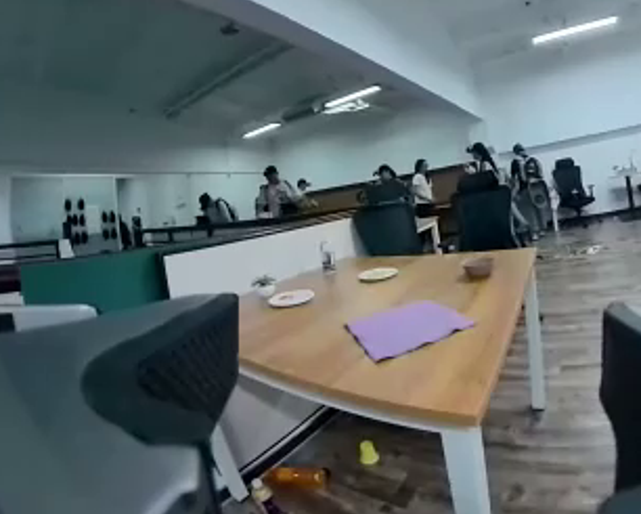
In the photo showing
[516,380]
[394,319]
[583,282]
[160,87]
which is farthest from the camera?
[160,87]

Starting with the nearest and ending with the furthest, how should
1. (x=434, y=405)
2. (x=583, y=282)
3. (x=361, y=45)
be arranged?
(x=434, y=405) < (x=361, y=45) < (x=583, y=282)

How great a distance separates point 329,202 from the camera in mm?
5798

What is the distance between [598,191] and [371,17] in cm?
438.1

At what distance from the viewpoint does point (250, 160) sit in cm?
629.8

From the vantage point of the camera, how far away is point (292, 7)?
149.3 centimetres

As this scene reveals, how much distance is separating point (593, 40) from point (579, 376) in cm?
505.0

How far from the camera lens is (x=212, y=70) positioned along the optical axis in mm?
4536

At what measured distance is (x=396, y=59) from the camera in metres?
2.38

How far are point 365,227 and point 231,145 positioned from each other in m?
5.24

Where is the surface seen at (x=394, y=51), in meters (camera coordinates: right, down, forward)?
(0.584, -1.799, 2.349)

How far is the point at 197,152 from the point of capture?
6.13 meters

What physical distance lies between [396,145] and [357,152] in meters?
0.81

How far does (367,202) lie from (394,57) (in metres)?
1.50

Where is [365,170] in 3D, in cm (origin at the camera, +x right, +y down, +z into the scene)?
(80.0, -157.3, 574.8)

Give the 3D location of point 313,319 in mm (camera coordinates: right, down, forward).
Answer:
(-23, 176, 943)

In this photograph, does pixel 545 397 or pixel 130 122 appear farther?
pixel 130 122

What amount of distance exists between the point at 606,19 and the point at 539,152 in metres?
2.33

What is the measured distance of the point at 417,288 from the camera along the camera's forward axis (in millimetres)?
1028

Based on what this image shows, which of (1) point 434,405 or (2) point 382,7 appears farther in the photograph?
(2) point 382,7

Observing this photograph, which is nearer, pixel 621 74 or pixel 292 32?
pixel 292 32

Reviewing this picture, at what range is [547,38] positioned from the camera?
266.1 centimetres

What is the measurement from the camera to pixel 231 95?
215.24 inches
